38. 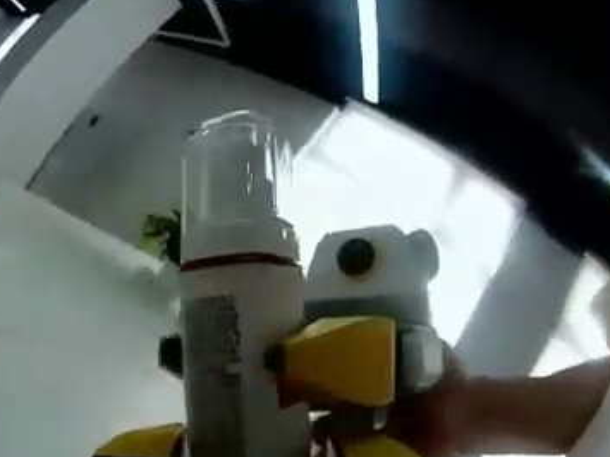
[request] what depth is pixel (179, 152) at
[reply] 286 centimeters
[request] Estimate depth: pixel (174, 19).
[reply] 318 centimeters
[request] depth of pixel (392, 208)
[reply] 261 centimeters
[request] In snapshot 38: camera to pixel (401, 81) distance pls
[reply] 261 centimeters
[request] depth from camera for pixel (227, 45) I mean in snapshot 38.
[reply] 317 centimeters
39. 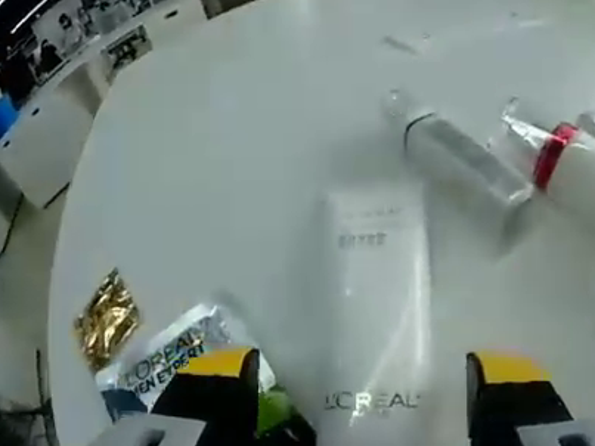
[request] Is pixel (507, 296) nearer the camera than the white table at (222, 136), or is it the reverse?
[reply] pixel (507, 296)
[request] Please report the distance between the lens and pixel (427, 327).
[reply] 13 centimeters
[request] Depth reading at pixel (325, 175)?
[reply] 21 centimeters
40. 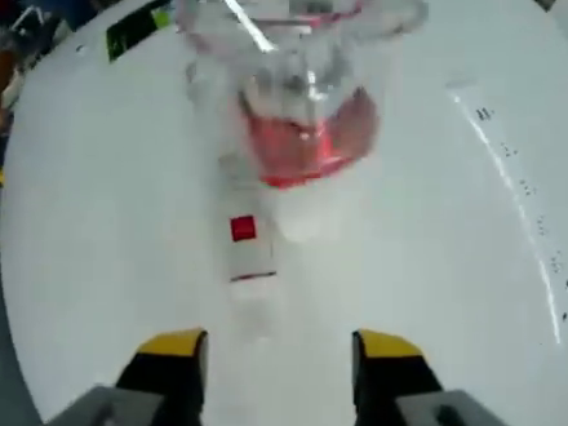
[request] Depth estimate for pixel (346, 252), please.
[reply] 18 centimeters
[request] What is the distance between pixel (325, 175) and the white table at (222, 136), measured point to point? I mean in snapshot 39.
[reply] 12 centimeters
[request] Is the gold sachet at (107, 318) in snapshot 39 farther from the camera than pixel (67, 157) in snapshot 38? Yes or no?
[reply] no
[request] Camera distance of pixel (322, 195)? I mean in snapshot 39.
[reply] 20 centimeters
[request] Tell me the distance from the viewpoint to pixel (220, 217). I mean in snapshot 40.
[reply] 19 centimeters
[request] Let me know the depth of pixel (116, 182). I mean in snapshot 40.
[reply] 21 centimeters
